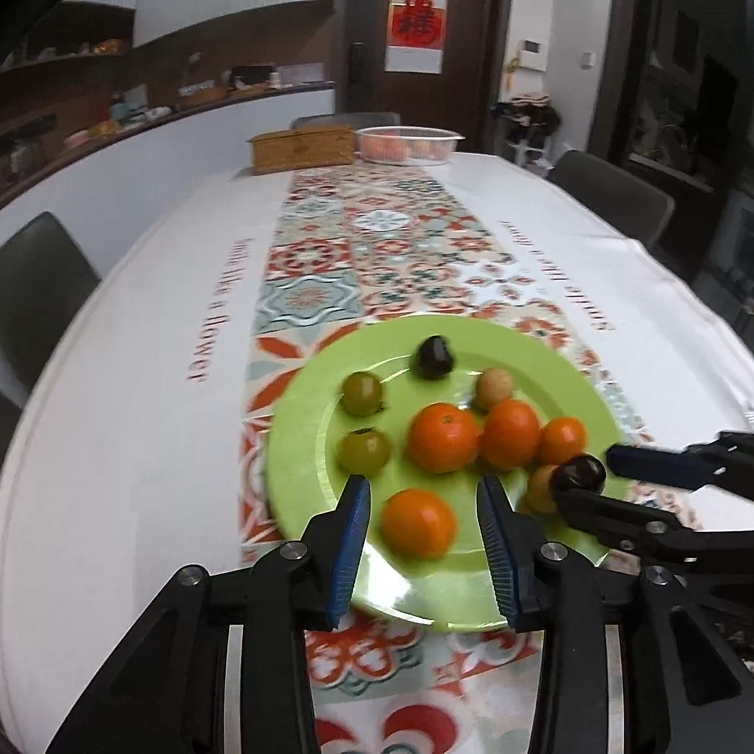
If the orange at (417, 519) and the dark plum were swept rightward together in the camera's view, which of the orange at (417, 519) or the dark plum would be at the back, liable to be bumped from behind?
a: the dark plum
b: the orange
b
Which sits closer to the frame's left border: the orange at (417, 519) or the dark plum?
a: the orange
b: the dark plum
a
